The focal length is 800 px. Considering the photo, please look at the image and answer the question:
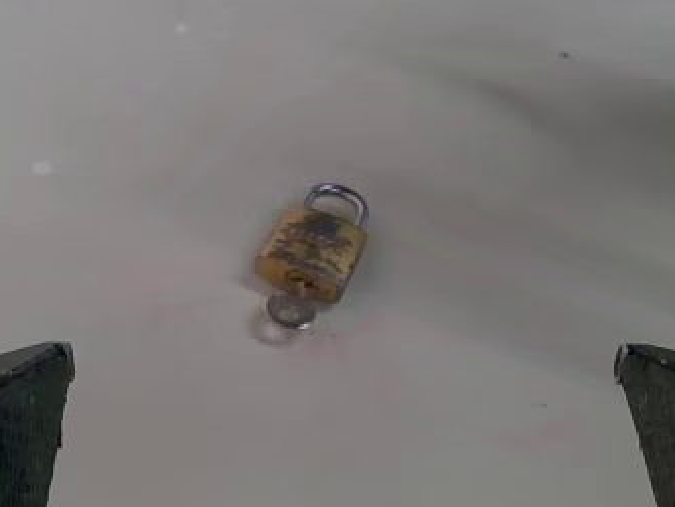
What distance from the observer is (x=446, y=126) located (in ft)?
0.92

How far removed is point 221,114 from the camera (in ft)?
0.84

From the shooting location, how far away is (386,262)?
0.22 m

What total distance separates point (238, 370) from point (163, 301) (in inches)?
1.08

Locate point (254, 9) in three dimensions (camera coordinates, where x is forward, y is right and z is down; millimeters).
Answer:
(311, -32, -93)

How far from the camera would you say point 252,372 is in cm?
18.8

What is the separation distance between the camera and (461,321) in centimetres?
21.2

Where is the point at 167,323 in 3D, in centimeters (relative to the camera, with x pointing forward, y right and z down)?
(19.3, -4.2, 1.7)

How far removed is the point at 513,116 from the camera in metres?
0.29

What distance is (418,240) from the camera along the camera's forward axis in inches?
9.13

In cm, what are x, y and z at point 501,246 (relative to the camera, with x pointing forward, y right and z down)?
(23.6, 4.7, -0.2)

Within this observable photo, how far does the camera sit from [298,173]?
9.60 inches

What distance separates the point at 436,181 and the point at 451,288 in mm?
47

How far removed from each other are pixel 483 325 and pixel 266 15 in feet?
0.53

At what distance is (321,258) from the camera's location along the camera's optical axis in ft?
0.69
